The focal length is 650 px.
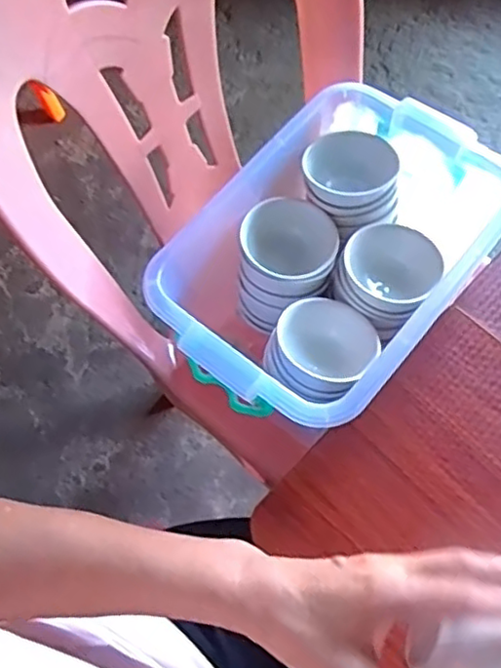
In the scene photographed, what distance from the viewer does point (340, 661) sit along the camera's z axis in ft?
1.15

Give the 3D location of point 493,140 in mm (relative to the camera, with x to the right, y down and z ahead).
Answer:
(491, -390, 1313)

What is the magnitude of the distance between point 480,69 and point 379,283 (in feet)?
3.10

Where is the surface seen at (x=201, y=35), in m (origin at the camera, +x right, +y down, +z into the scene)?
(-0.048, -0.288, 0.618)

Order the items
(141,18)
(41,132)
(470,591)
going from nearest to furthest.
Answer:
(470,591) → (141,18) → (41,132)

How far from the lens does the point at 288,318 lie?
617 mm

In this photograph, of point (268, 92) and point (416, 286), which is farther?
point (268, 92)

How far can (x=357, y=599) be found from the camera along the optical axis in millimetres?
352

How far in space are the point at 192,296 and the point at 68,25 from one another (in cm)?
29.7

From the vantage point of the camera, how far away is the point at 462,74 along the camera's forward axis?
1.35 m

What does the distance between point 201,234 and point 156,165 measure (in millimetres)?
113

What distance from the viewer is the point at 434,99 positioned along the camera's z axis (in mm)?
1348

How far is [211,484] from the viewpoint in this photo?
1.07 meters

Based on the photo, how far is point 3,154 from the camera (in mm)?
472

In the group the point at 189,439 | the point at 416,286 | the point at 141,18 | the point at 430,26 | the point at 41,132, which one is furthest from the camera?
the point at 430,26

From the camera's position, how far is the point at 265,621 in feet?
1.21

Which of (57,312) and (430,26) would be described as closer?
(57,312)

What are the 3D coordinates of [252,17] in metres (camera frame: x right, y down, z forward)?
(0.005, -0.683, 1.383)

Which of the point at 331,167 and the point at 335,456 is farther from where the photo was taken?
the point at 331,167

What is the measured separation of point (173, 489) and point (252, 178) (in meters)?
0.62

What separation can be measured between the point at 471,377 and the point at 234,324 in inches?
10.57

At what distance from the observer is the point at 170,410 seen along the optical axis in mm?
1118

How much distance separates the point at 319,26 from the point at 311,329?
1.001 feet
